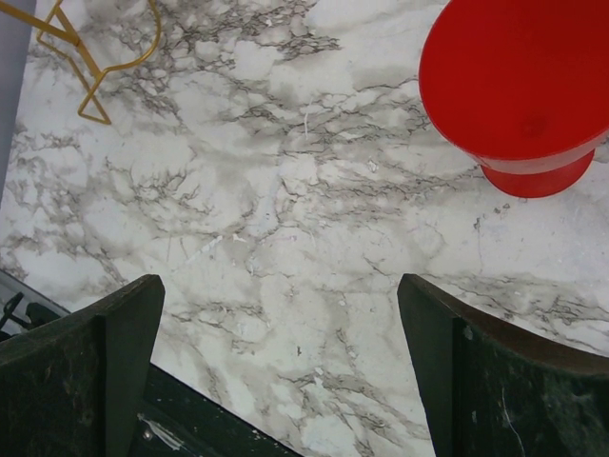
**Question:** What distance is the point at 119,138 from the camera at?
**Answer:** Depth: 526 mm.

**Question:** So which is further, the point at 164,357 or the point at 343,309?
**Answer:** Farther: the point at 164,357

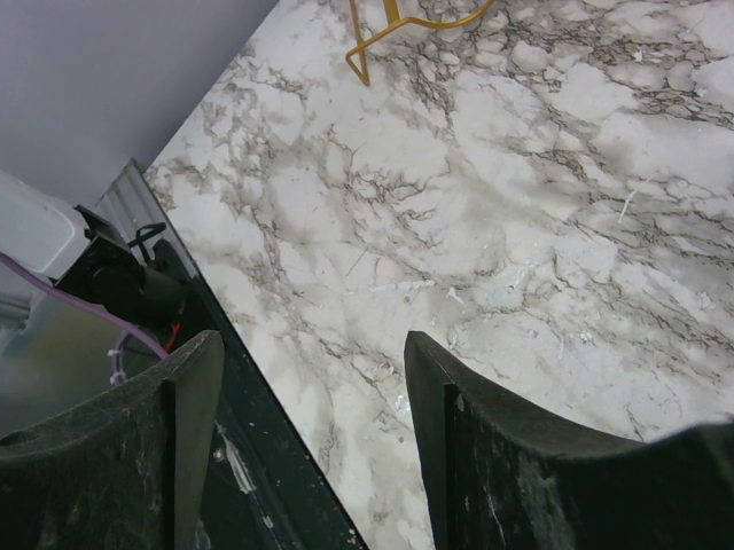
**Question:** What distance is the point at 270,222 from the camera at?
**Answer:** Depth: 527 mm.

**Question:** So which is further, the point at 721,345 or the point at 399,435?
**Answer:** Farther: the point at 399,435

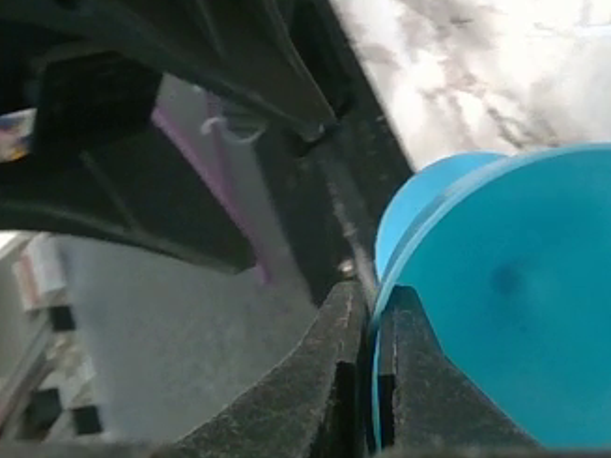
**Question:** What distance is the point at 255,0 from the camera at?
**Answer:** Depth: 259 mm.

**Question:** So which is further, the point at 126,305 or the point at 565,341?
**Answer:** Farther: the point at 126,305

